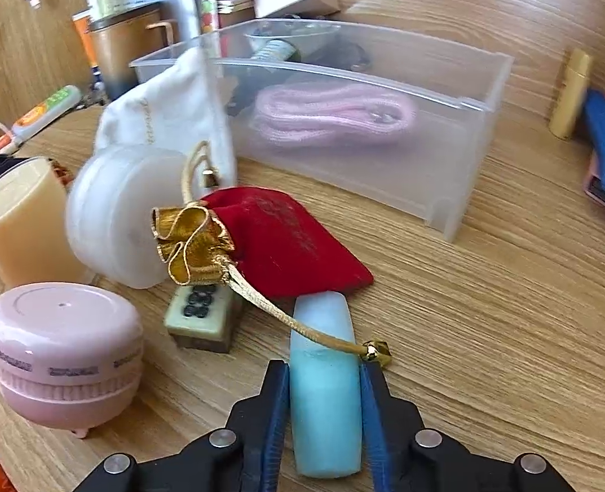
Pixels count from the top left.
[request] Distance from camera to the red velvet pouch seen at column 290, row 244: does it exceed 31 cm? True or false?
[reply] false
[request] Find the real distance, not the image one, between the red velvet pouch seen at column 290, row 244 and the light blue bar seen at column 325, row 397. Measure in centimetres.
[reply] approx. 5.9 cm
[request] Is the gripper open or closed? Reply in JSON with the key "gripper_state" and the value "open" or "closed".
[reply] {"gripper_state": "closed"}
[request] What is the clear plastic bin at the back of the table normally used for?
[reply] It is normally used for storing and organising small items.
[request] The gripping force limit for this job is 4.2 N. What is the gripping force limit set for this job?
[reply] 4.2 N
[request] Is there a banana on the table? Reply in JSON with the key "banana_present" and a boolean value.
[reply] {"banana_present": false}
